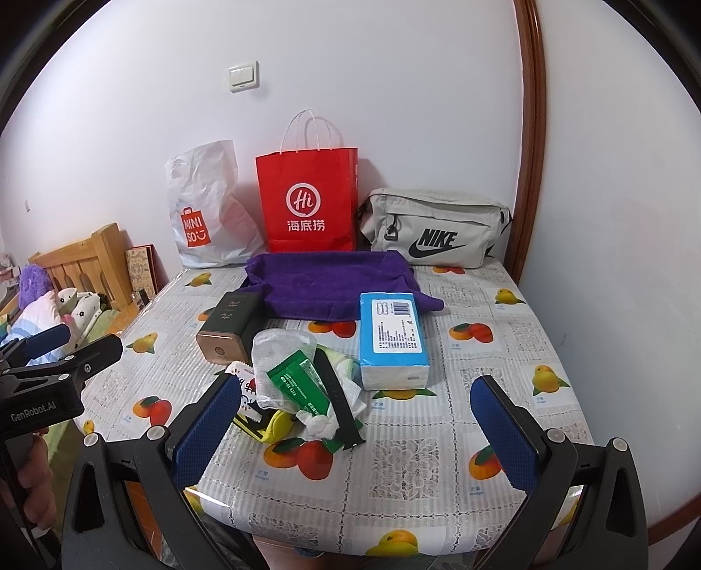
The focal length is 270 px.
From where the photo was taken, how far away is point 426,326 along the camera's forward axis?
0.471 meters

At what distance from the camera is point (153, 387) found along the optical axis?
0.337 metres

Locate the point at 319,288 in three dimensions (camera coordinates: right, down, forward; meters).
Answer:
(-0.078, -0.020, 0.567)

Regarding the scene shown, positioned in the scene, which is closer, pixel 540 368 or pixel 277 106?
pixel 540 368

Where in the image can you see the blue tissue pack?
(392, 338)

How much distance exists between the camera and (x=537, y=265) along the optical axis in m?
0.653

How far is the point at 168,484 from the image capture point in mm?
42

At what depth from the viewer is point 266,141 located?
630 mm

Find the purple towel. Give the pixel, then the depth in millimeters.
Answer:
(324, 285), 578 millimeters

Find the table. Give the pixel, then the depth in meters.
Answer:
(504, 316), 0.486 meters

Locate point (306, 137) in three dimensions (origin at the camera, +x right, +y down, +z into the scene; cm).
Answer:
(-13.6, -43.2, 62.8)

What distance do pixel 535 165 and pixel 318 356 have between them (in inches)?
29.49

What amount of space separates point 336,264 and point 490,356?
40.3cm

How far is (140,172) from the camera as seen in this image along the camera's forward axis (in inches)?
25.75

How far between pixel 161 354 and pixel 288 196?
45.0cm

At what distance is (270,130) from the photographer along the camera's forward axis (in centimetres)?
61.2

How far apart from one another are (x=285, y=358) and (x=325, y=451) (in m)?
0.124

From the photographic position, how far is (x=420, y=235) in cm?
61.1

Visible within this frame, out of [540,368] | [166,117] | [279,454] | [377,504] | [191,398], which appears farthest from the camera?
[166,117]
